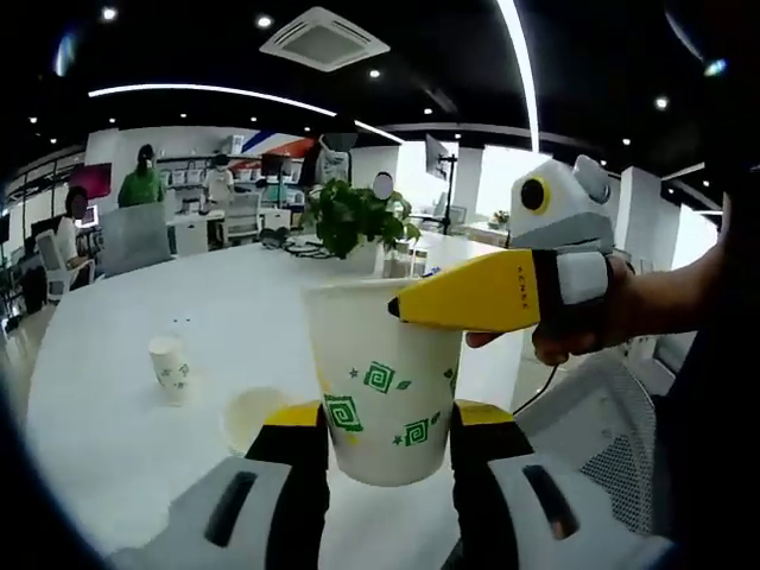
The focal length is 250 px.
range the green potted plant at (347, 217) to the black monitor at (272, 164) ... 3.563 metres
